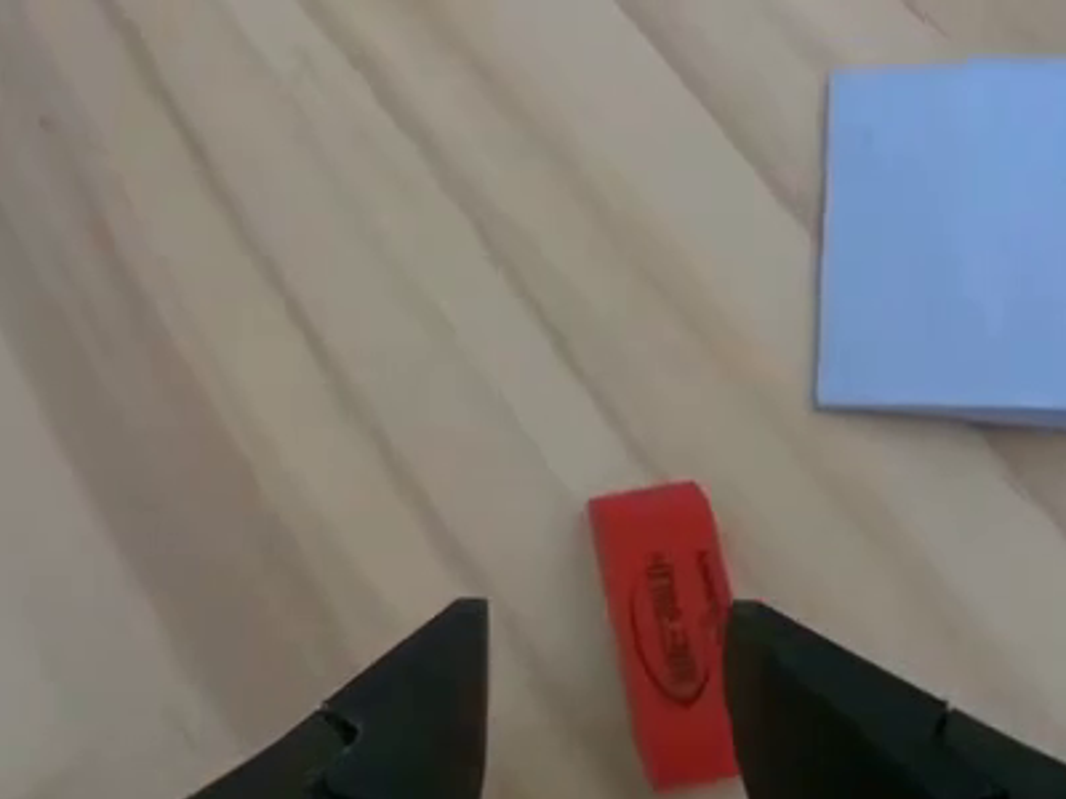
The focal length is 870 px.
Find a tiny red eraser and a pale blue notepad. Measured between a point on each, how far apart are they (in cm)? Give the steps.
Tiny red eraser: pixel (656, 533), depth ≈ 15.1 cm
Pale blue notepad: pixel (1054, 283), depth ≈ 17.0 cm
Difference in the image plane ≈ 9.5 cm
Depth difference = 17.0 - 15.1 = 1.9 cm
Distance = sqrt(difference in the image plane^2 + depth difference^2) = sqrt(9.5^2 + 1.9^2) = 9.7 cm
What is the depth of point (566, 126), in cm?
19.0
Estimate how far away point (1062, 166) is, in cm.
17.8
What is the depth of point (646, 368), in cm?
17.3
